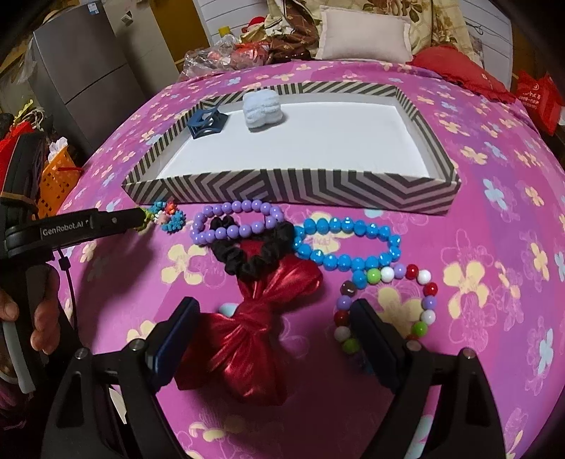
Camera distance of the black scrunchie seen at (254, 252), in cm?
Roughly 13.0 centimetres from the viewpoint.

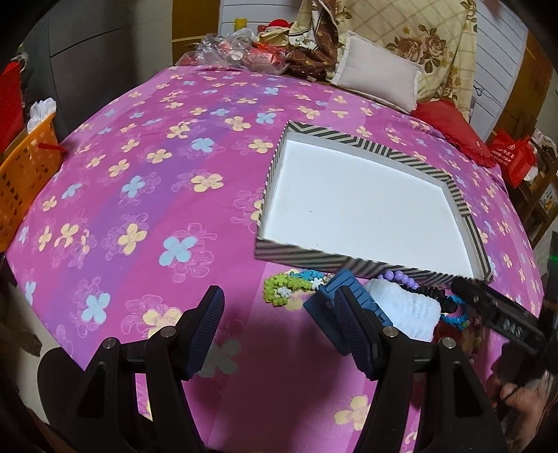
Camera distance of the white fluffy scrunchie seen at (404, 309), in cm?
Roughly 14.7 centimetres from the viewpoint.

